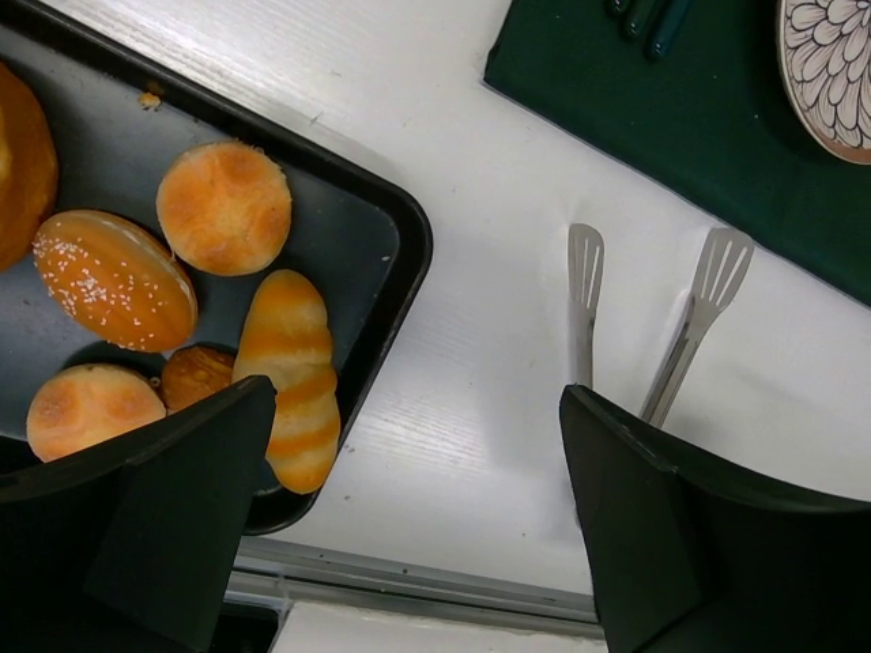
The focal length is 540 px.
How far left/right must the TCP travel to sit in line with the green placemat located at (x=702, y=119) in cm?
18.2 to the right
What's the approach-axis offset to the tray located at (x=361, y=237) from the fingertips in cm?
16.7
In the left-right direction, how far is the tray located at (x=361, y=237) from the fingers in cm?
4.0 to the left
Lateral offset, tool tip to the seeded bun located at (x=113, y=278) in cm?
14.7 to the left
hmm, the loaf located at (x=286, y=346)... left of my hand or right?
left
